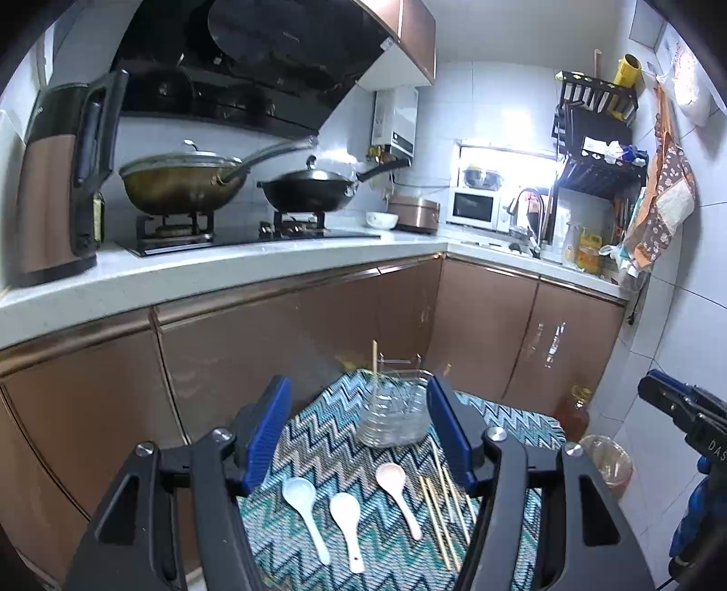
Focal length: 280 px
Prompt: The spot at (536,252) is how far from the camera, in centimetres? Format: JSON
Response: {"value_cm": 128.1}

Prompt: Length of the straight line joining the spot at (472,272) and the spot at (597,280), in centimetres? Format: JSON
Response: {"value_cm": 58.6}

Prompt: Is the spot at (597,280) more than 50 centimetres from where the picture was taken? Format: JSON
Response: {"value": true}

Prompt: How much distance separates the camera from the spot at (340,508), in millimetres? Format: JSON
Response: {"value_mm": 337}

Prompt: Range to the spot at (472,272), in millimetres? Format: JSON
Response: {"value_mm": 1175}

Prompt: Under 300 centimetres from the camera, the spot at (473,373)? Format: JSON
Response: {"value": true}

